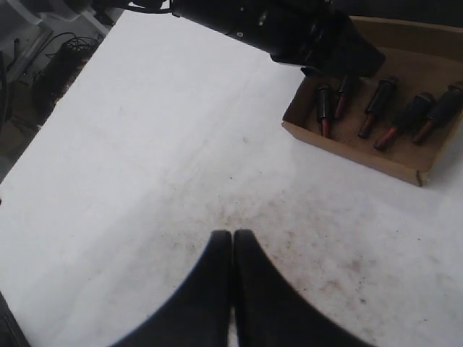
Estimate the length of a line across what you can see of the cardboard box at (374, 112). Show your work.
Physical size ≈ 15.6 cm
Edges: (355, 161), (410, 22)
Size in pixels = √((410 − 355)² + (161 − 22)²) = 149 px
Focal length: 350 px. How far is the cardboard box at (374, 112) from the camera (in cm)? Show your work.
Distance from the camera = focal length × physical size ÷ size in pixels = 350 × 15.6 ÷ 149 = 36.6 cm
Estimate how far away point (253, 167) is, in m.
0.447
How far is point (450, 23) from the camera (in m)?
0.396
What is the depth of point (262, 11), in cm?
27.0
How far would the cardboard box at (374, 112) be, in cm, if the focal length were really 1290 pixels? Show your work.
Distance from the camera = focal length × physical size ÷ size in pixels = 1290 × 15.6 ÷ 149 = 135.1 cm
